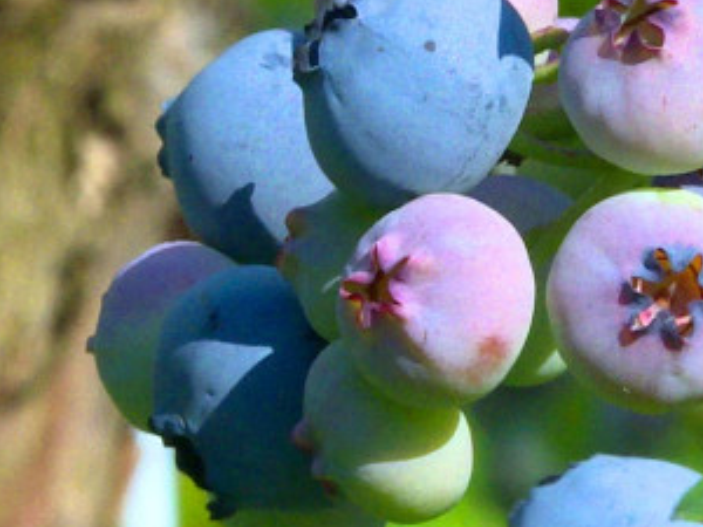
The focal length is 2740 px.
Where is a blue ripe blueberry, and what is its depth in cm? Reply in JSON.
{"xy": [237, 389], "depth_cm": 18.6}
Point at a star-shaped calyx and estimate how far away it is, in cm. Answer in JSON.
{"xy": [666, 300], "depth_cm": 17.3}
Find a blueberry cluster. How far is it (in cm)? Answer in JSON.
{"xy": [483, 237], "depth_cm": 17.2}
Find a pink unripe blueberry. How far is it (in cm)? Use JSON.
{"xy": [657, 298], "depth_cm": 17.3}
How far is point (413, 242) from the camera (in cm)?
17.1
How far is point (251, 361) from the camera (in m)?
0.186
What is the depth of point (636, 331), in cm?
17.3
